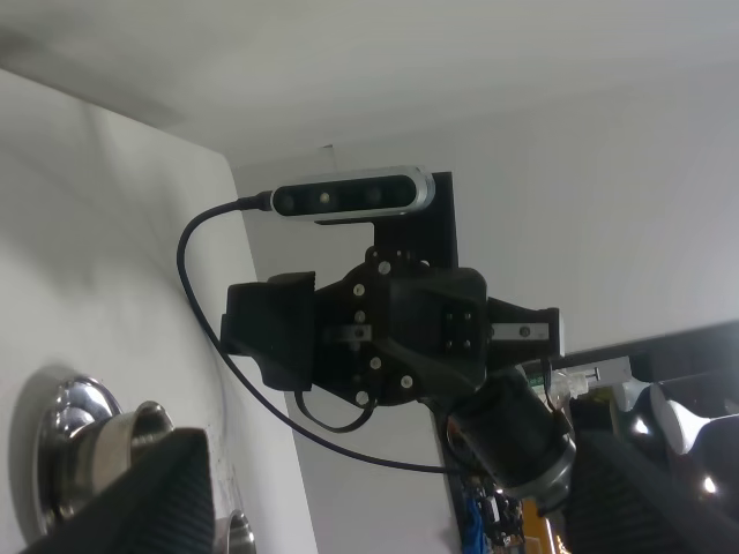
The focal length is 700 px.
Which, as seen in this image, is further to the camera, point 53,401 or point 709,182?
point 709,182

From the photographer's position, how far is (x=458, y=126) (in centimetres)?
95.9

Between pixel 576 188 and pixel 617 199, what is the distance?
0.058 m

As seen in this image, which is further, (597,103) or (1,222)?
(597,103)

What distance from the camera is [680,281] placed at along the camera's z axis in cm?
98.7

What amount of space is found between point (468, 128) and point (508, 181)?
0.092m

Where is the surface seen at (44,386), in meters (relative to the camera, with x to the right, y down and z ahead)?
(-0.138, 0.043, 0.296)

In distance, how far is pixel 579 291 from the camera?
99.3 cm

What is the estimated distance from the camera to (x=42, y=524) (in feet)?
0.912

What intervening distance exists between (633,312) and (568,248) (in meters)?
0.129

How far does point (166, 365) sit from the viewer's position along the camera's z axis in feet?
1.439

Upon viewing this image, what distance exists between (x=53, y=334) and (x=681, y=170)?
2.897 ft

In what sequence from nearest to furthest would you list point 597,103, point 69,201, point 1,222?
point 1,222
point 69,201
point 597,103

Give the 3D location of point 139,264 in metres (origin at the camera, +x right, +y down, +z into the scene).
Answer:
(-0.141, -0.010, 0.420)

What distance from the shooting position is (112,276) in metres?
0.381

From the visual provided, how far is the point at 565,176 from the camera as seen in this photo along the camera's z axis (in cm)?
97.2

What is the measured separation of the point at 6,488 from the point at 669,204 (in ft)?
3.010

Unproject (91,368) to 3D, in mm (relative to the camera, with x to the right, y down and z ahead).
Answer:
(-136, 41, 338)

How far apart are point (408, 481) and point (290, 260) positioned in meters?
0.347

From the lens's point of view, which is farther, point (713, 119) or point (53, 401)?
point (713, 119)

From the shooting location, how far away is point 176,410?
0.443 metres

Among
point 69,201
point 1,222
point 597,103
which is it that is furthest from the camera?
point 597,103

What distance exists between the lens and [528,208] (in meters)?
0.980
